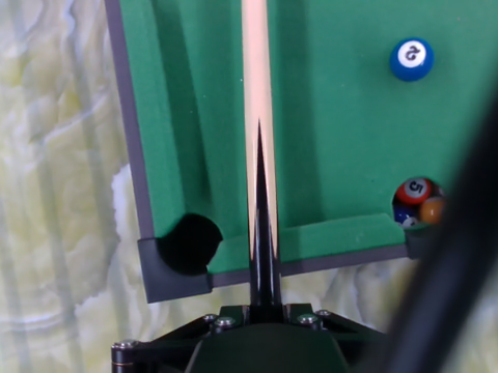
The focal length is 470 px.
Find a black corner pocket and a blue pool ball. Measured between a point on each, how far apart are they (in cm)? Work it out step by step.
Black corner pocket: at (188, 247), depth ≈ 28.9 cm
Blue pool ball: at (412, 57), depth ≈ 26.8 cm
Difference in the image plane ≈ 17.2 cm
Depth difference = 28.9 - 26.8 = 2.1 cm
Distance = sqrt(difference in the image plane^2 + depth difference^2) = sqrt(17.2^2 + 2.1^2) = 17.3 cm
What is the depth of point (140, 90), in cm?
27.6
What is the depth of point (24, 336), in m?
0.35
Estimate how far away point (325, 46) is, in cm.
29.2
